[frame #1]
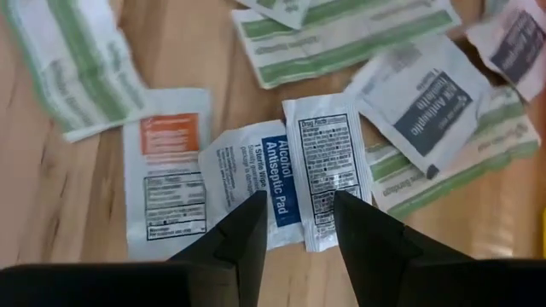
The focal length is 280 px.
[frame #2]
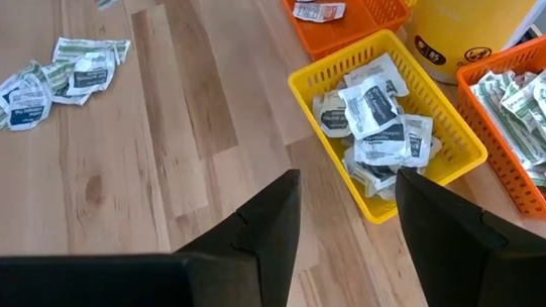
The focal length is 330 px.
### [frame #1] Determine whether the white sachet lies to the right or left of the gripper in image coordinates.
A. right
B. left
A

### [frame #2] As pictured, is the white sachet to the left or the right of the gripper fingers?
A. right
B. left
A

